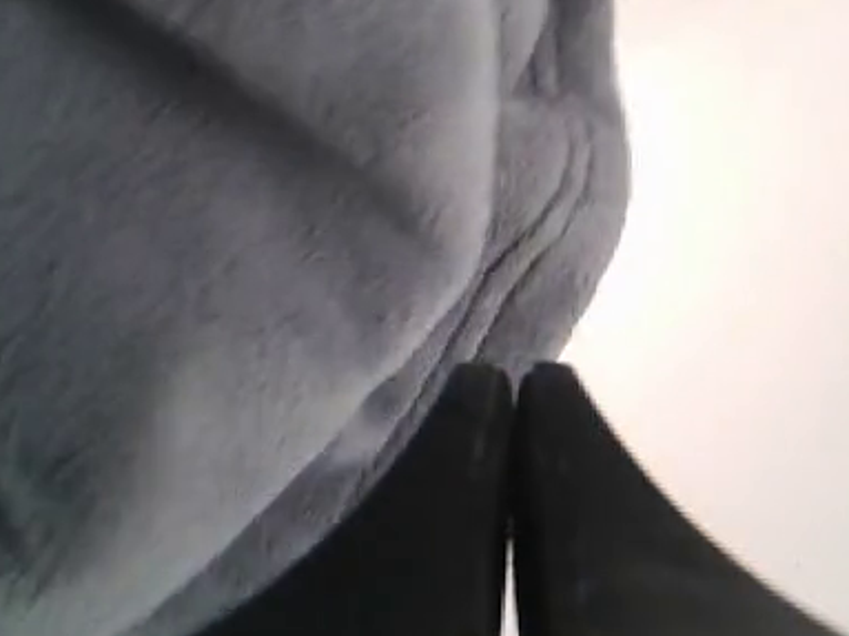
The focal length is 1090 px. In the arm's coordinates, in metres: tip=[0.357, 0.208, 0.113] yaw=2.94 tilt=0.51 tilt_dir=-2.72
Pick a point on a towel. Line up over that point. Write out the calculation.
Towel: at (207, 118)
Spot straight below the gripper: (339, 374)
Offset right in the picture ≈ -0.018 m
Offset up in the picture ≈ 0.040 m
Picture right, in the arm's axes = (cos(yaw), sin(yaw)) = (cos(2.94), sin(2.94)) = (-0.980, 0.200)
Picture up, in the arm's axes = (-sin(yaw), cos(yaw)) = (-0.200, -0.980)
Move = offset right · picture right + offset up · picture up = -0.018 · (-0.980, 0.200) + 0.040 · (-0.200, -0.980) = (0.010, -0.043) m
Goal = tip + move = (0.357, 0.208) + (0.010, -0.043) = (0.367, 0.165) m
Length of the move = √(0.010² + (-0.043)²) = 0.044 m
Lined up before the move (within 0.02 m)? 0.044 ≥ 0.02, so no
